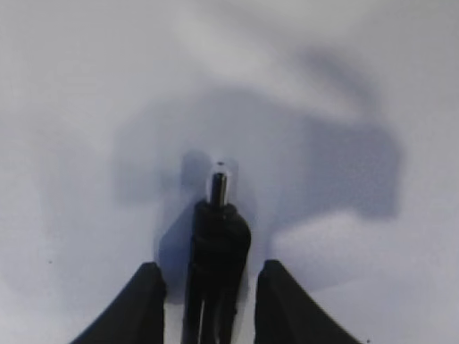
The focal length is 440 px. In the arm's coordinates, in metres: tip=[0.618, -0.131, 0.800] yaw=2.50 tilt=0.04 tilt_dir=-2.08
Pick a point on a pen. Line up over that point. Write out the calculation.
Pen: at (211, 281)
Where the gripper would land: (207, 274)
Offset right in the image ≈ 0.001 m
Offset up in the image ≈ 0.001 m
Image right, in the arm's axes = (cos(yaw), sin(yaw)) = (cos(2.50), sin(2.50)) = (-0.801, 0.598)
Image up, in the arm's axes = (-sin(yaw), cos(yaw)) = (-0.598, -0.801)
Move = offset right × image right + offset up × image up = 0.001 × (-0.801, 0.598) + 0.001 × (-0.598, -0.801) = (-0.001, 0.000) m
Target = tip + move = (0.618, -0.131) + (-0.001, 0.000) = (0.617, -0.131) m
Distance to move = √((-0.001)² + 0.000²) = 0.001 m
Lined up before the move (within 0.02 m)? 0.001 < 0.02, so yes
